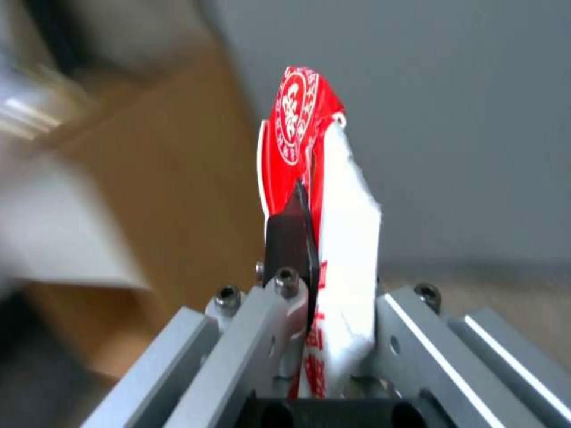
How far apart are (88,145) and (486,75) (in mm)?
481

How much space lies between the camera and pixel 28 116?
58.1cm

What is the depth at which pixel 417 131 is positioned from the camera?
0.439 meters

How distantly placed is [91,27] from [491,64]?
2.494 ft

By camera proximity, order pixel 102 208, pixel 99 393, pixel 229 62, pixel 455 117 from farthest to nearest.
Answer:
pixel 99 393 → pixel 229 62 → pixel 455 117 → pixel 102 208

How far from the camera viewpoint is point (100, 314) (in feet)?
2.158

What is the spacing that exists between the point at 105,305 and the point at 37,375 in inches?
7.13

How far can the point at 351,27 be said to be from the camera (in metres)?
0.416

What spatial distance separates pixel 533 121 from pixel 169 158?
0.479 m

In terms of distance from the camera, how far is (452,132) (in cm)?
41.8

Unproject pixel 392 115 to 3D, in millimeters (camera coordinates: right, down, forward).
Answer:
(164, -116, 445)

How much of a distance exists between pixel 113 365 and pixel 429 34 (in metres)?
0.784

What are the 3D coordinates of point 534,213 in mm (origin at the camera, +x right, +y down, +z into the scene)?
(360, -3, 416)

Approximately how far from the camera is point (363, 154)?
496 millimetres

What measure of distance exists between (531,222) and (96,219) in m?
0.581

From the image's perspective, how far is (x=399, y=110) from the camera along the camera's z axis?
0.438m

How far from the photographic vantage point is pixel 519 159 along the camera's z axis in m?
0.396

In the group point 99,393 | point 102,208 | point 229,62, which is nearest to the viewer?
point 102,208

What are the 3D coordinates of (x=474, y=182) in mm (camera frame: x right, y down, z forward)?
(284, -38, 434)

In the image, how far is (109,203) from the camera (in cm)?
31.9

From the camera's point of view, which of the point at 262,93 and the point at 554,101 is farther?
the point at 262,93

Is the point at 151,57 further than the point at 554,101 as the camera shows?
Yes
